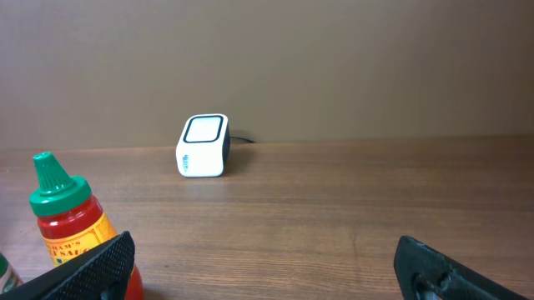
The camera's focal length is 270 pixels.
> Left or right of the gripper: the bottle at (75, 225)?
Left
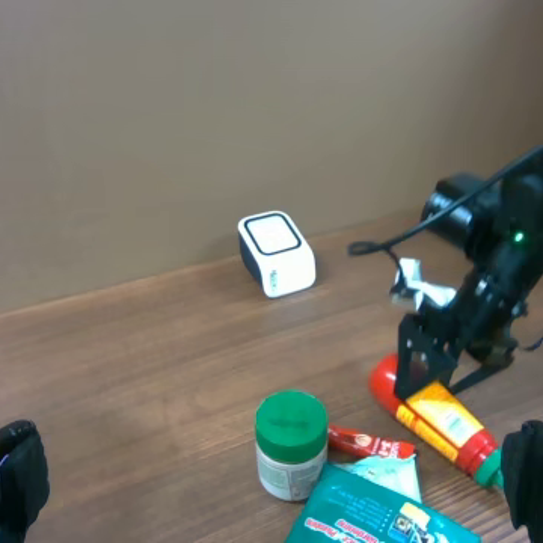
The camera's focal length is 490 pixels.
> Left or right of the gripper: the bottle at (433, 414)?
Right
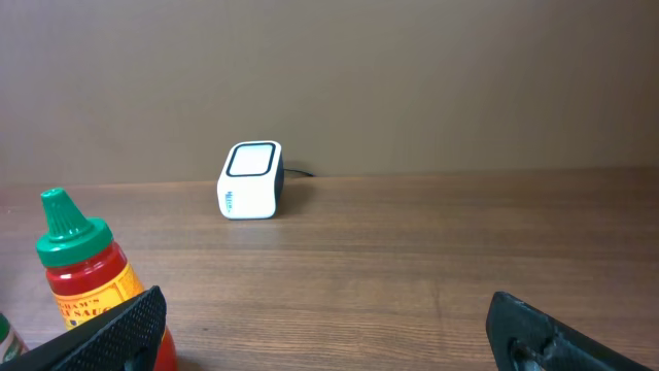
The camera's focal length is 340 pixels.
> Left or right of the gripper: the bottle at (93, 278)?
Left
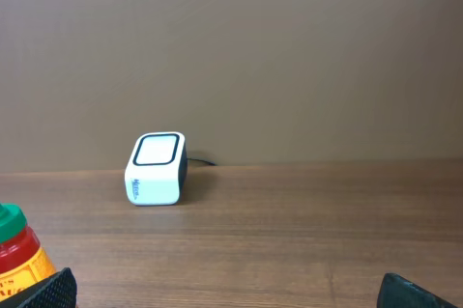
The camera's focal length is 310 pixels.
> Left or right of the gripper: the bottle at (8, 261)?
Left
